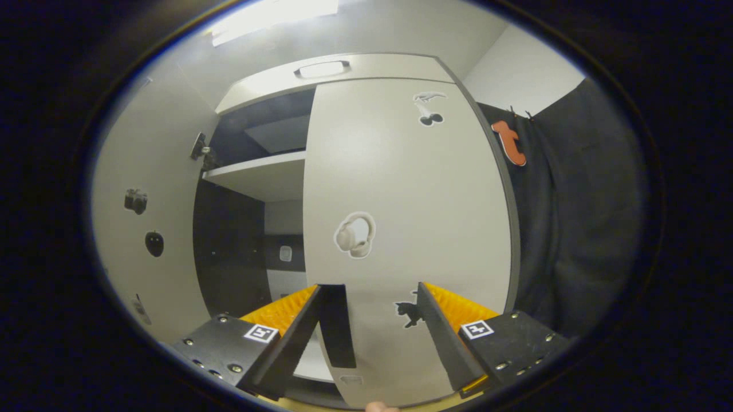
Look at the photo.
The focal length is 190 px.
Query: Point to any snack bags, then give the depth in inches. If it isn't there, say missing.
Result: missing
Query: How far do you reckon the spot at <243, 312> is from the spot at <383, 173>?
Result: approximately 21.5 inches
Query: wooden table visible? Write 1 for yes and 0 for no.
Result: 0
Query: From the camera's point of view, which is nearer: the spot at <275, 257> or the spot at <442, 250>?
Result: the spot at <442, 250>
